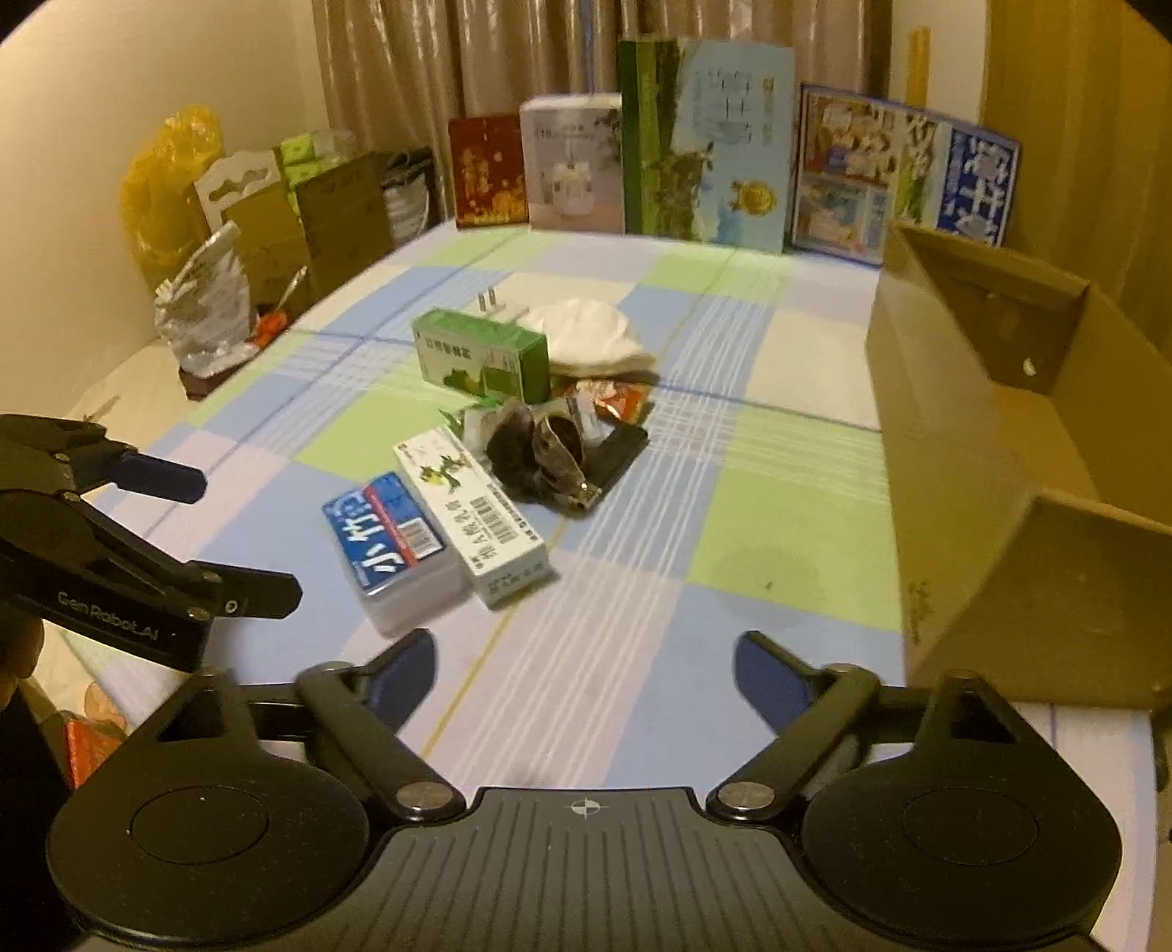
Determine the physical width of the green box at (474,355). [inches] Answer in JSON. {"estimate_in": 2.3}
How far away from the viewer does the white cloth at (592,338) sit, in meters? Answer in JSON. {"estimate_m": 0.390}
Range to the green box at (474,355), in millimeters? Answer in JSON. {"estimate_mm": 376}
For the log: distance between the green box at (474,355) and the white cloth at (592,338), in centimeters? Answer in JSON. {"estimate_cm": 8.6}
